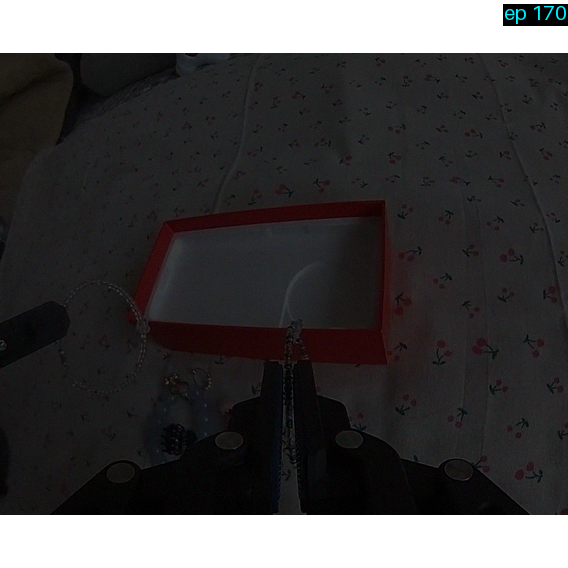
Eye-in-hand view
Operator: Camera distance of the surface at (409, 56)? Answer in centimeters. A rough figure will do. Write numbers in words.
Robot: thirty-three centimetres
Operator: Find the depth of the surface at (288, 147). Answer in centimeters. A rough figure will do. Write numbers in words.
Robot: thirty-five centimetres
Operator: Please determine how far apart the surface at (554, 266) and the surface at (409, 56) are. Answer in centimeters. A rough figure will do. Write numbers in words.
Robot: twenty-nine centimetres
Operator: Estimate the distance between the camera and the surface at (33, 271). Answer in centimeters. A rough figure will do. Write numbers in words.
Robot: forty-three centimetres
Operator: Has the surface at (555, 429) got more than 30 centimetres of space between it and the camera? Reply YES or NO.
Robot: NO
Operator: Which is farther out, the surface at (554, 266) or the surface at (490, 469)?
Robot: the surface at (554, 266)
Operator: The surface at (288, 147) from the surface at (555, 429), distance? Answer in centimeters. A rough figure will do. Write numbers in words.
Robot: thirty-four centimetres
